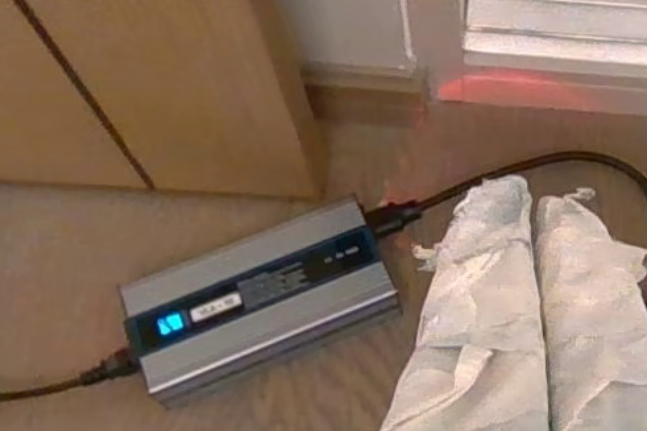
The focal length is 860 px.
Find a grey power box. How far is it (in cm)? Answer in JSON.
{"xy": [261, 298], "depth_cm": 72.6}
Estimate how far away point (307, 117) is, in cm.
73.4
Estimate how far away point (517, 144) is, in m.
0.839
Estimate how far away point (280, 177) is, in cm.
76.9
